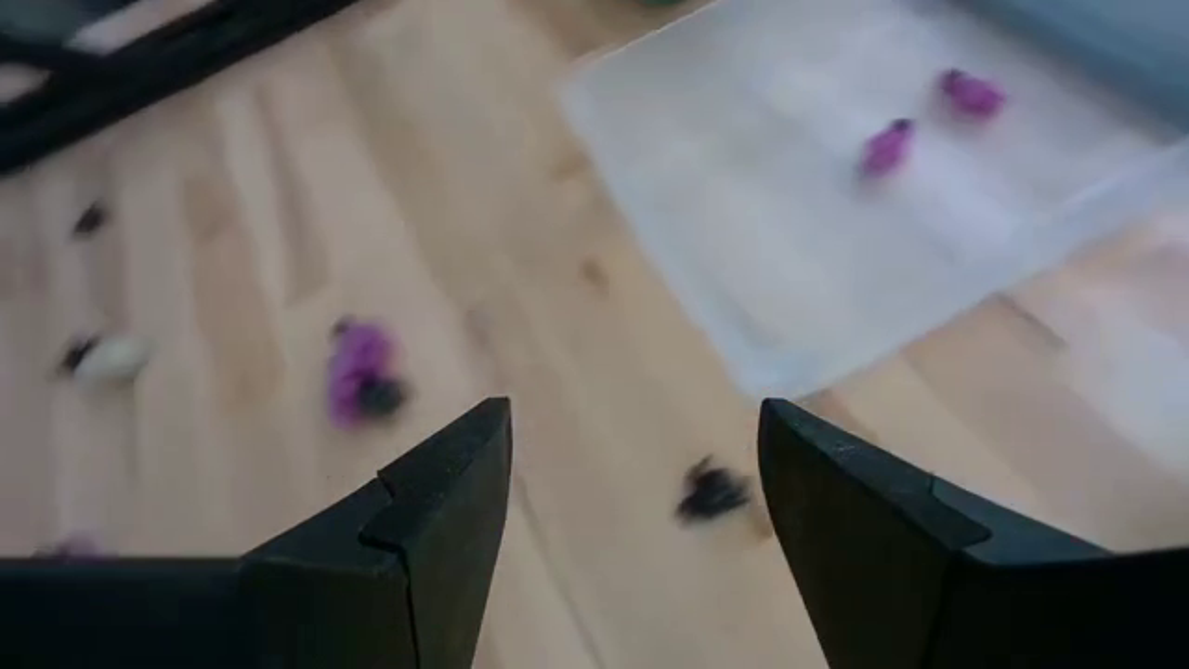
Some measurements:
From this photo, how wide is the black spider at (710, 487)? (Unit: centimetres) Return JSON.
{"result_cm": 2.2}
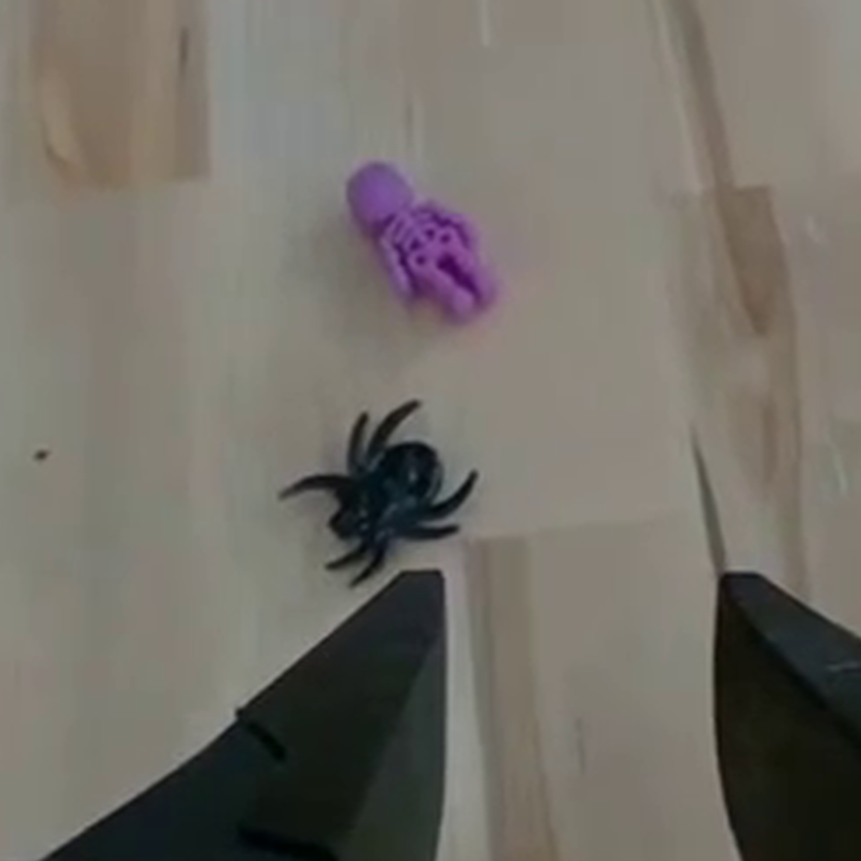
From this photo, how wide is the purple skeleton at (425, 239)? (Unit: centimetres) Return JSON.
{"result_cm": 1.8}
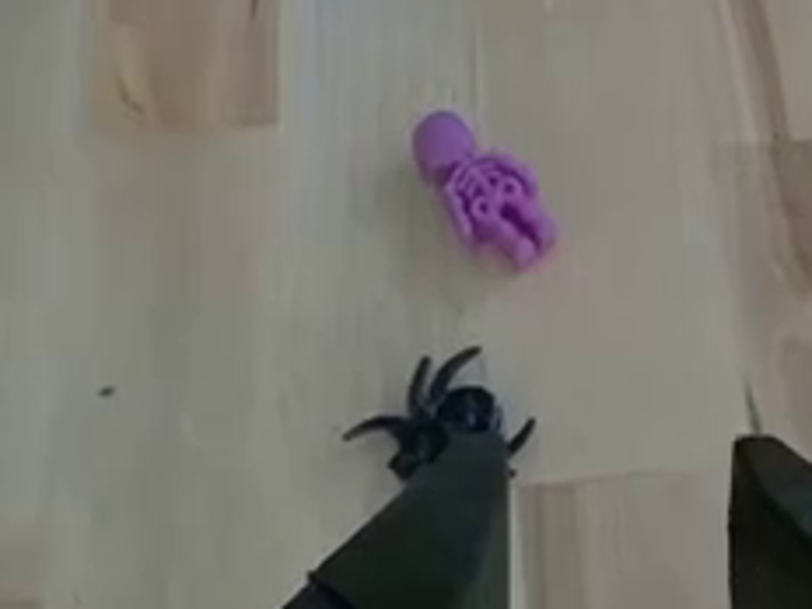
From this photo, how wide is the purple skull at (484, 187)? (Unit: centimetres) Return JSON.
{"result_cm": 1.7}
